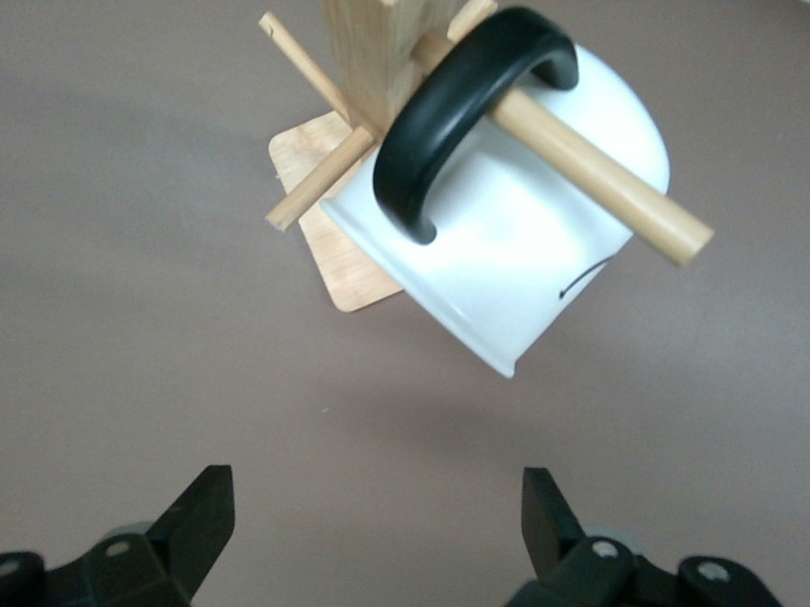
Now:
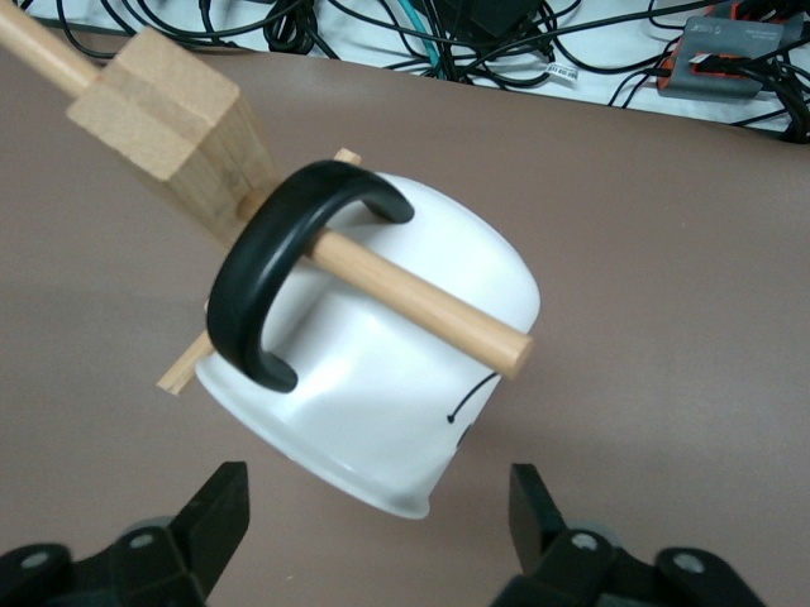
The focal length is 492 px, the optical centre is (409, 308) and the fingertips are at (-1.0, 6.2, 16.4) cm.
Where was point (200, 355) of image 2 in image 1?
[312, 195]
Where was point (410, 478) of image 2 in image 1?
[508, 338]
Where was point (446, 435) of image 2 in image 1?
[552, 309]
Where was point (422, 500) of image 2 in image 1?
[512, 360]
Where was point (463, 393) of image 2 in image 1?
[578, 274]
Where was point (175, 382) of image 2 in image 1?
[284, 218]
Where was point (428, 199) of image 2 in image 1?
[593, 66]
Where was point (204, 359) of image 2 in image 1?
[330, 200]
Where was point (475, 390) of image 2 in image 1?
[588, 272]
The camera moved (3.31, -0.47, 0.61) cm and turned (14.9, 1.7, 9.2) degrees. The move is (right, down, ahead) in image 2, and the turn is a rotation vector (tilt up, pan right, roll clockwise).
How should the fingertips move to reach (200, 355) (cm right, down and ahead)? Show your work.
Same point in image 1: (312, 195)
Lens distortion: small
With the camera's turn undone = (312, 195) rotated by (-14.9, -1.7, -9.2) degrees = (292, 342)
Disparity in x = 292 - 200 = 92 px
Pixels from centre = 292 - 409 = -117 px
Depth = (focal length * move right - pixels from centre * move ahead) / disparity = (492 * 3.31 - (-117) * 0.61) / 92 = (1628.52 - (-71.37)) / 92 = 1699.89 / 92 = 18.5 cm
Right of the camera = (x - centre x) * depth / focal length = (200 - 409) * 18.5 / 492 = -7.9 cm
Down from the camera = (y - centre y) * depth / focal length = (355 - 308) * 18.5 / 492 = 1.8 cm
From the fingertips = (right, down, depth) - fingertips = (-7.9, 1.8, 18.5) - (-1.0, 6.2, 16.4) = (-6.9, -4.4, 2.1) cm
Would closing now pinch that exact spot? no
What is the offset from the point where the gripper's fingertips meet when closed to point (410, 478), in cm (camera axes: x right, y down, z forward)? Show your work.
Same point in image 1: (508, 338)
Lens distortion: small
With the camera's turn undone = (508, 338) rotated by (-14.9, -1.7, -9.2) degrees = (511, 454)
Disparity in x = 511 - 410 = 101 px
Pixels from centre = 511 - 409 = 102 px
Depth = (focal length * move right - pixels from centre * move ahead) / disparity = (492 * 3.31 - 102 * 0.61) / 101 = (1628.52 - 62.22) / 101 = 1566.3 / 101 = 15.5 cm
Right of the camera = (x - centre x) * depth / focal length = (410 - 409) * 15.5 / 492 = 0.0 cm
Down from the camera = (y - centre y) * depth / focal length = (478 - 308) * 15.5 / 492 = 5.4 cm
From the fingertips = (right, down, depth) - fingertips = (0.0, 5.4, 15.5) - (-1.0, 6.2, 16.4) = (1.0, -0.8, -0.9) cm
Would closing now pinch that exact spot? yes
